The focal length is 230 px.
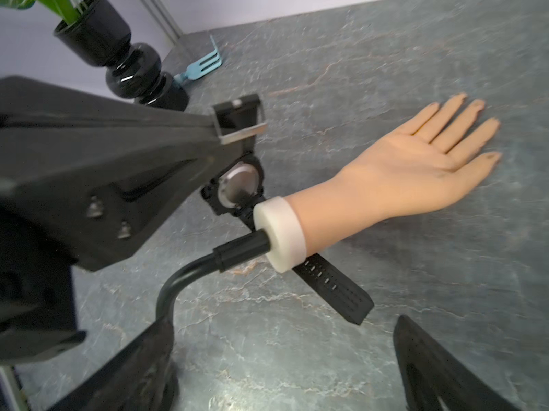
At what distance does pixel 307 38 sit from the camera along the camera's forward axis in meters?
0.391

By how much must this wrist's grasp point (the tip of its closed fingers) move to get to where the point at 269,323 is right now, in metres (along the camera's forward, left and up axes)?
(0.135, 0.008, -0.061)

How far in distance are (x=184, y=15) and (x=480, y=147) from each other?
696 mm

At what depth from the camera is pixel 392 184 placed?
0.168 m

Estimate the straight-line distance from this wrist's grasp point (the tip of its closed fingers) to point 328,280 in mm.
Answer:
65

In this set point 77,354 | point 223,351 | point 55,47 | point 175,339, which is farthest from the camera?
point 55,47

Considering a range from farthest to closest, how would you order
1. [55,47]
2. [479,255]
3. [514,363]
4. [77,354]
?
[55,47] → [77,354] → [479,255] → [514,363]

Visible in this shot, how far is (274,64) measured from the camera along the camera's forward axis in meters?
0.399

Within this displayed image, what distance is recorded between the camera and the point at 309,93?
0.336 meters

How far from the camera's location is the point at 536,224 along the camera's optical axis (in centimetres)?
17.6

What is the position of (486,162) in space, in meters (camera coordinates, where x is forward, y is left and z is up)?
(0.186, -0.176, 0.034)

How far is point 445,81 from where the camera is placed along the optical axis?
0.839 feet

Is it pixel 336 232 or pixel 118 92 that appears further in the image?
pixel 118 92

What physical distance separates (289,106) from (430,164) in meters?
0.218

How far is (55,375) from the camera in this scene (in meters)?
0.320

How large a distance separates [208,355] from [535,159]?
1.152 feet

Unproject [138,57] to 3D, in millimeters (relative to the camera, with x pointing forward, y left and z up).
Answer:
(391, 230, 235)

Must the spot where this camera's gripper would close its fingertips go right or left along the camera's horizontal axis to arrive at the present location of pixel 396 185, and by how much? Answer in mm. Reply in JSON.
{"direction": "right", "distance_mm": 88}

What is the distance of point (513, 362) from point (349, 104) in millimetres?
274

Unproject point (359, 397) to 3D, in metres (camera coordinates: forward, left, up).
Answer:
(0.182, -0.067, -0.140)

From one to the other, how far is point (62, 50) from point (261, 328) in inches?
25.93

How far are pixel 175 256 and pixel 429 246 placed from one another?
0.297 m

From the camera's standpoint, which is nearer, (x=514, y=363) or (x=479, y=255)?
(x=514, y=363)

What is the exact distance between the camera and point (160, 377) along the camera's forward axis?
91 millimetres

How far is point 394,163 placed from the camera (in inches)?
7.21

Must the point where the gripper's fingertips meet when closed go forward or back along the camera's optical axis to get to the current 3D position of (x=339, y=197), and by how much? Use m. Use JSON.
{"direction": "forward", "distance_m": 0.062}

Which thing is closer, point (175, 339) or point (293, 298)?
point (293, 298)
